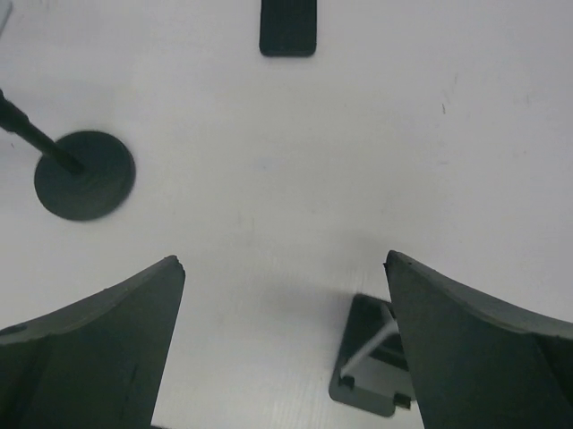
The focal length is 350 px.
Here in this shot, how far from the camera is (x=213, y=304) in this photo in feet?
1.267

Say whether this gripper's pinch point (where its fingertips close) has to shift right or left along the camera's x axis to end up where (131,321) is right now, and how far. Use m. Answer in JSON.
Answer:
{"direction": "left", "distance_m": 0.044}

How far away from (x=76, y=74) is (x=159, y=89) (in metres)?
0.114

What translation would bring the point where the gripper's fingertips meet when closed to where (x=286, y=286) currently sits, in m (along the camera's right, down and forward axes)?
(0.001, 0.057, 0.237)

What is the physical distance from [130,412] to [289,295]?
29.1 centimetres

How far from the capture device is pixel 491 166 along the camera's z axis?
402mm

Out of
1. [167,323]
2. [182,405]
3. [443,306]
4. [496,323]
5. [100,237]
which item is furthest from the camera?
[100,237]

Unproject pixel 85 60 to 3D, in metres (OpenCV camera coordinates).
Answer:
(-0.261, -0.206, 0.447)

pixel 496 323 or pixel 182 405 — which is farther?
pixel 182 405

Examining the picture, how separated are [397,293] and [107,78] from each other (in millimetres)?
459

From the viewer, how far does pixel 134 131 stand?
16.78 inches

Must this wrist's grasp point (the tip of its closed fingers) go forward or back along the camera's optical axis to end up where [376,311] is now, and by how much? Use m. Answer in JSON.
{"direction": "forward", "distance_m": 0.213}

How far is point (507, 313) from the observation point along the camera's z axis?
0.268 ft

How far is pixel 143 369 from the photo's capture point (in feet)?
0.355

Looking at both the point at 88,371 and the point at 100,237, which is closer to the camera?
the point at 88,371

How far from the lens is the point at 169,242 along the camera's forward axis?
1.313 ft

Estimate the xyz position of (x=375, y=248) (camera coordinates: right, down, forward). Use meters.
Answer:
(0.098, 0.033, 0.390)

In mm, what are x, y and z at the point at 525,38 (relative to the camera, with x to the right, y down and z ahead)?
(295, -224, 428)

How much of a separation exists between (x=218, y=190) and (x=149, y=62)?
196mm

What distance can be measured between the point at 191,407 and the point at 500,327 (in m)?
0.377

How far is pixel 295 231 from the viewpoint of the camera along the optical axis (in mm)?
397

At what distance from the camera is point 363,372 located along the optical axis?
0.293m

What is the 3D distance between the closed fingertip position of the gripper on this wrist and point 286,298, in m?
0.245

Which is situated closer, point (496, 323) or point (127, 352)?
point (496, 323)

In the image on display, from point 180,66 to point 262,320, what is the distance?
32.8 centimetres

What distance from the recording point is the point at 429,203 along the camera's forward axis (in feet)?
1.302

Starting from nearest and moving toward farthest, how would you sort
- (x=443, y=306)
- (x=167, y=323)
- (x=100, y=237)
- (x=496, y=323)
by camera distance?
(x=496, y=323) < (x=443, y=306) < (x=167, y=323) < (x=100, y=237)
